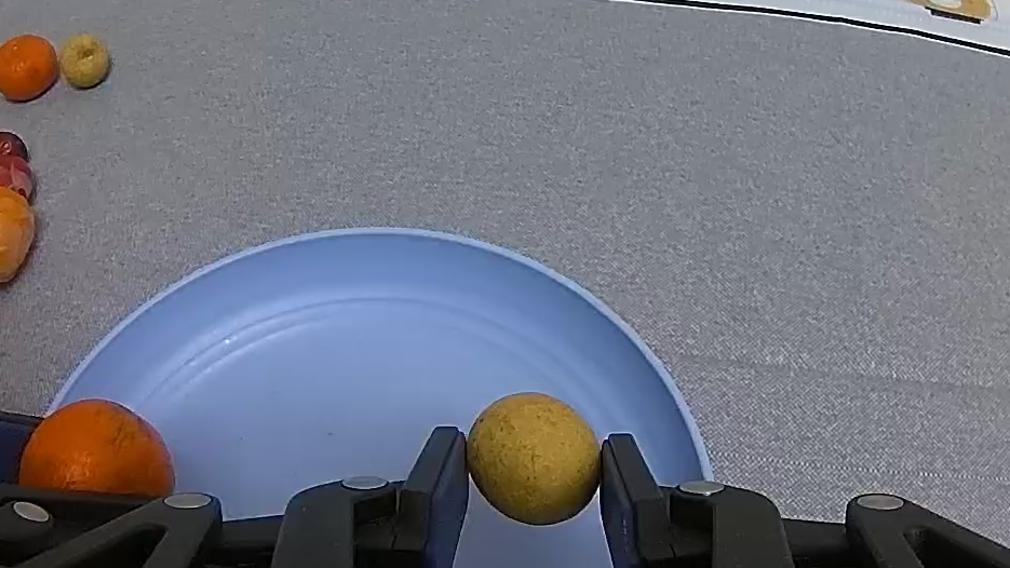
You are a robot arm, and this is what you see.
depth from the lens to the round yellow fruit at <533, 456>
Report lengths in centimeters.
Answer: ~13.5 centimeters
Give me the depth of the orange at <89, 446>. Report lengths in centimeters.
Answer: ~15.3 centimeters
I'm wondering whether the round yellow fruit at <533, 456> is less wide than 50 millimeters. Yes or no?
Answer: Yes
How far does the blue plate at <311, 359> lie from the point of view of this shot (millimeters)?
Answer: ~253 millimeters
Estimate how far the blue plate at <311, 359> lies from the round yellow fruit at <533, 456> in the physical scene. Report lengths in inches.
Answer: ~5.5 inches
